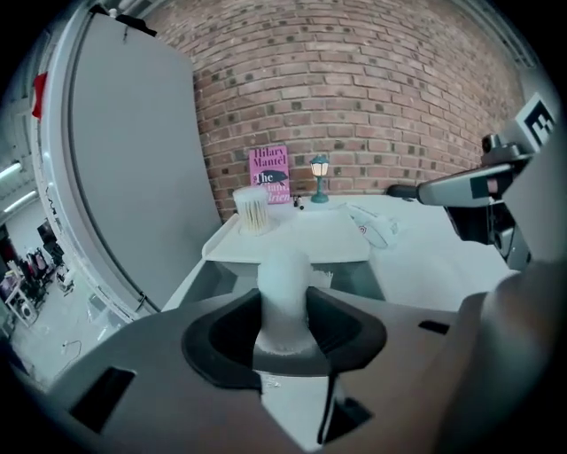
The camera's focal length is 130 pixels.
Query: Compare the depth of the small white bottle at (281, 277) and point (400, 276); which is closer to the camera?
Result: The small white bottle at (281, 277) sits closer.
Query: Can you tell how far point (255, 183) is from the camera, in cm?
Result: Approximately 54.4 cm.
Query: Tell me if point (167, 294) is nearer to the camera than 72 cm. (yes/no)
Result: yes
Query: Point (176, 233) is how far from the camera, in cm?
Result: Its depth is about 38.6 cm.
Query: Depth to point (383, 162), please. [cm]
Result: About 49.9 cm from the camera.
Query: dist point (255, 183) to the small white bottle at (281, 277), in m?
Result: Estimated: 0.514 m.
